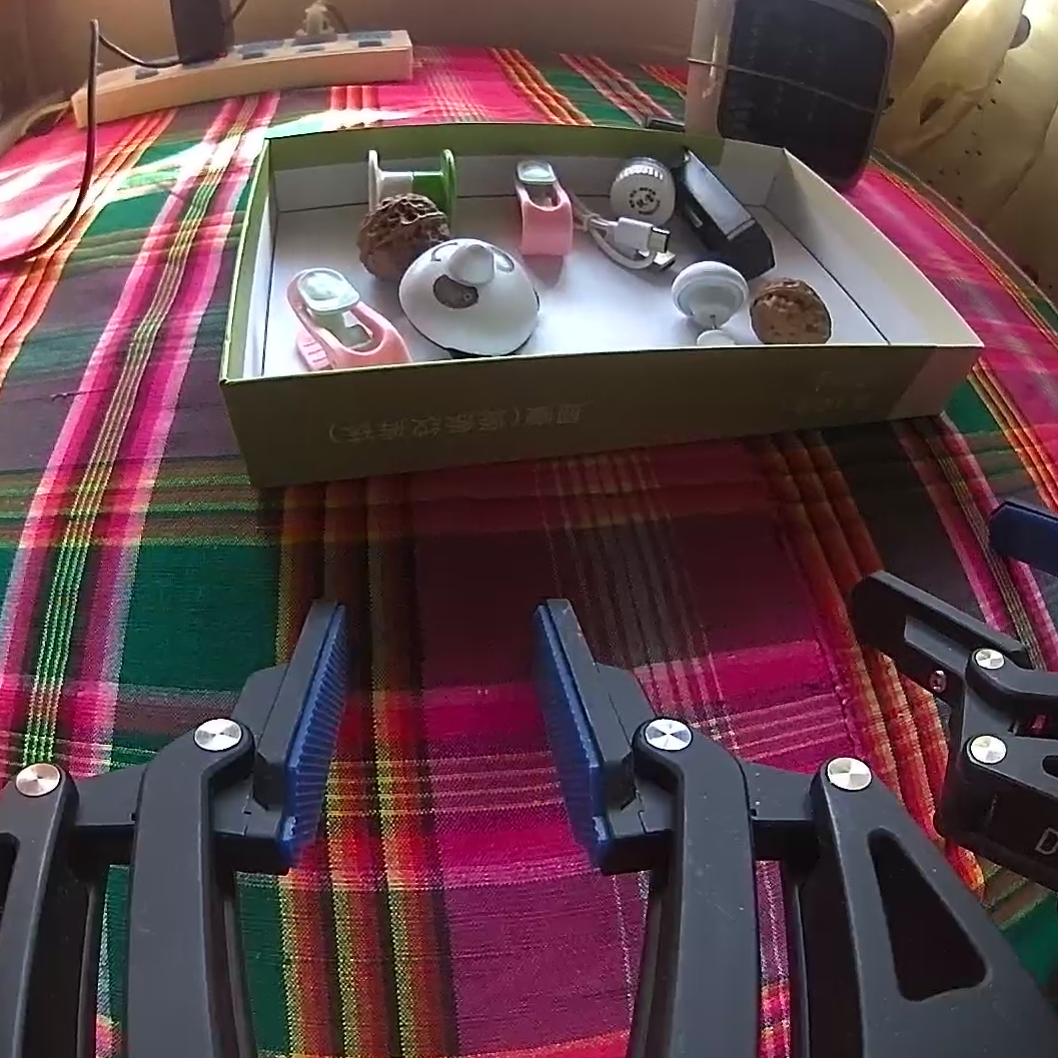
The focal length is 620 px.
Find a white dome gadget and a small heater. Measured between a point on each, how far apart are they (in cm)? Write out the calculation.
White dome gadget: pixel (469, 297), depth ≈ 16.9 cm
Small heater: pixel (787, 49), depth ≈ 22.9 cm
Difference across the image ≈ 23.9 cm
Depth difference = 22.9 - 16.9 = 6.0 cm
Distance = √(difference across the image² + depth difference²) = √(23.9² + 6.0²) = 24.6 cm
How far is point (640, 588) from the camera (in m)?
0.135
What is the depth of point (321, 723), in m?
0.090
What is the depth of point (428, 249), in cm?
18.8
